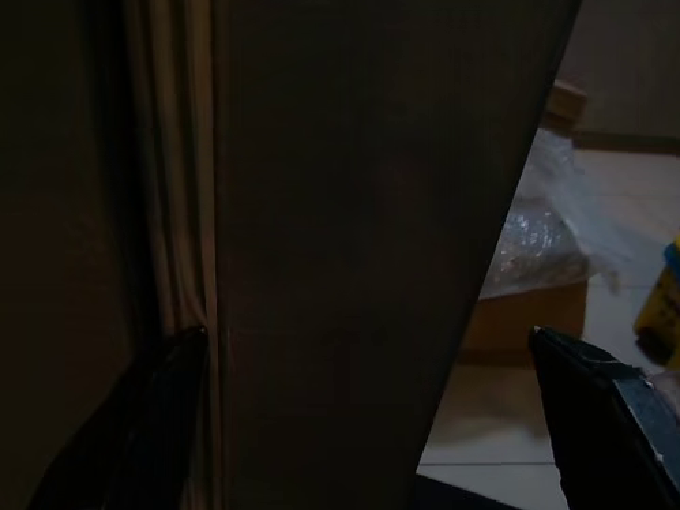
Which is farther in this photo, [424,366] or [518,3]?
[424,366]

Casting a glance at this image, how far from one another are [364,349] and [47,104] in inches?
2.78

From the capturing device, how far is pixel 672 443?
6.9cm

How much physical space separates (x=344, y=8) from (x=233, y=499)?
11.4 cm

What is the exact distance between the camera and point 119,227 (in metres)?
0.09

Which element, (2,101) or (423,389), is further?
(423,389)

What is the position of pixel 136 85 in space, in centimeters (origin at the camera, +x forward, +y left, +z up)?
(7.9, 3.0, 2.5)

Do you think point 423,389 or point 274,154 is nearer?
point 274,154

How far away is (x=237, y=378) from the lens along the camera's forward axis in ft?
0.36

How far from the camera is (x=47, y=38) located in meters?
0.07

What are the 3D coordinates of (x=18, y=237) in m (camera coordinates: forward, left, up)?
(0.087, 0.052, 0.003)

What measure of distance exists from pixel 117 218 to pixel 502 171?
6.5 centimetres

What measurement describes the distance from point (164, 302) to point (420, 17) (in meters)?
0.07

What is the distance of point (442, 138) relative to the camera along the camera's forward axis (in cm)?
8.7

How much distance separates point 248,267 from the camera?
96 mm

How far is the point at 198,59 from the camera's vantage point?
7.6cm

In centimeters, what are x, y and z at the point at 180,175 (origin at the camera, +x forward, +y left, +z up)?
(8.5, 2.5, 1.2)

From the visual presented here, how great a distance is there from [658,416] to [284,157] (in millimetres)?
65

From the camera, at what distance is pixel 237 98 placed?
80mm

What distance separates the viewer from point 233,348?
0.350ft
